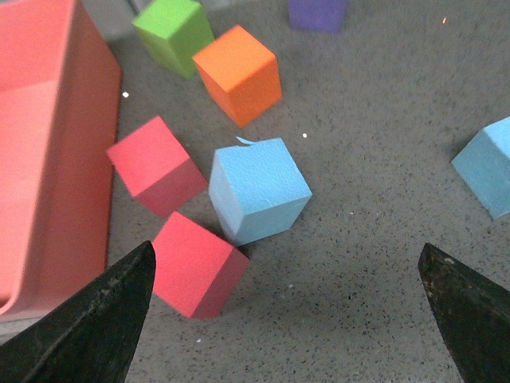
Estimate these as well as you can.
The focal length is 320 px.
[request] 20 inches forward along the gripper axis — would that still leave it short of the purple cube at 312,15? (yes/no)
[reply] No
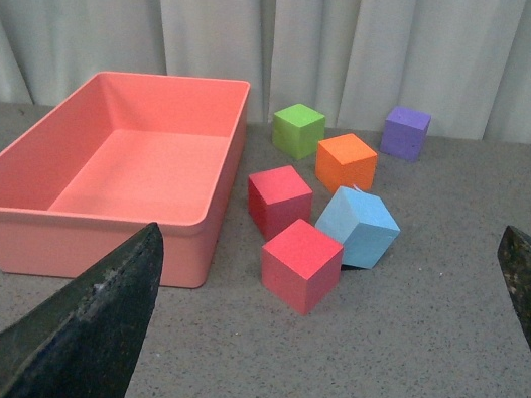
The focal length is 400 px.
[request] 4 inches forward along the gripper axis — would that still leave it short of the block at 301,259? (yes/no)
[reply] Yes
